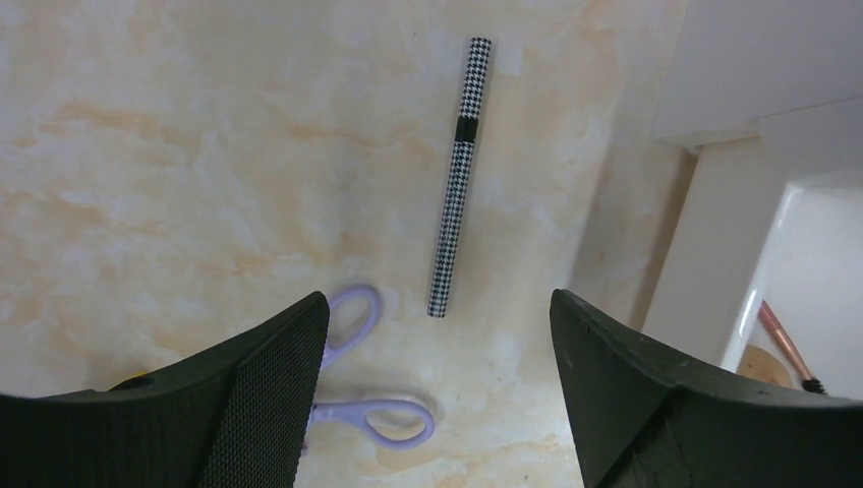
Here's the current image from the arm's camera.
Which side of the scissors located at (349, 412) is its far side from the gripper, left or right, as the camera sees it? Left
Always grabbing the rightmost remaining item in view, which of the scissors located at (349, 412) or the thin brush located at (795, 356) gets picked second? The scissors
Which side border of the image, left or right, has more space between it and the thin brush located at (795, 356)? Left
